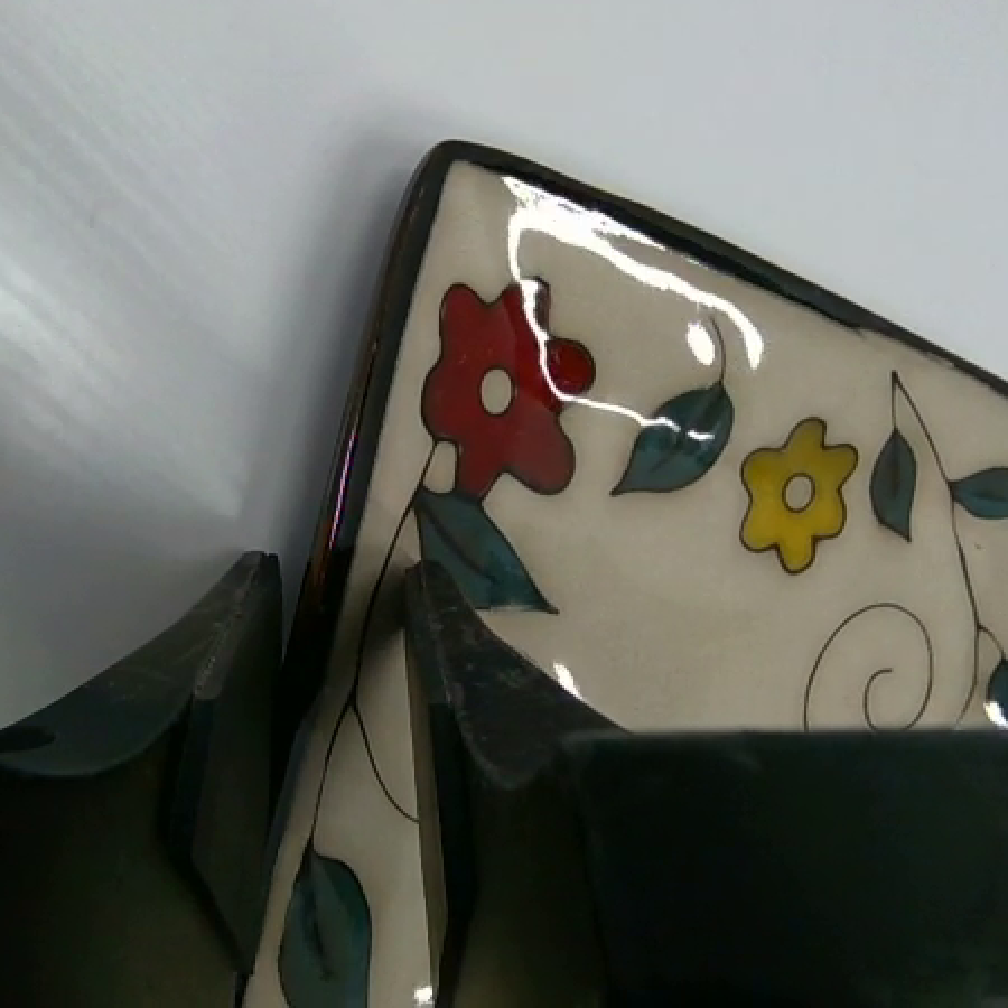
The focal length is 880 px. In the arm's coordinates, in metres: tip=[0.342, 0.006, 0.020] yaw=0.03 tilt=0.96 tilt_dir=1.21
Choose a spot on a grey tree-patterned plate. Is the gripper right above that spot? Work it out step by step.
Grey tree-patterned plate: at (738, 505)
Spot straight below the gripper: (348, 578)
Gap right in the picture ≈ 0.076 m
Gap up in the picture ≈ 0.011 m
Picture right, in the arm's axes = (cos(yaw), sin(yaw)) = (cos(0.03), sin(0.03)) = (1.000, 0.030)
Picture up, in the arm's axes = (-sin(yaw), cos(yaw)) = (-0.030, 1.000)
Move = gap right × picture right + gap up × picture up = 0.076 × (1.000, 0.030) + 0.011 × (-0.030, 1.000) = (0.076, 0.013) m
Goal = tip + move = (0.342, 0.006) + (0.076, 0.013) = (0.418, 0.019) m
Length of the move = √(0.076² + 0.013²) = 0.077 m
Lined up (within 0.02 m)? 0.077 ≥ 0.02, so no
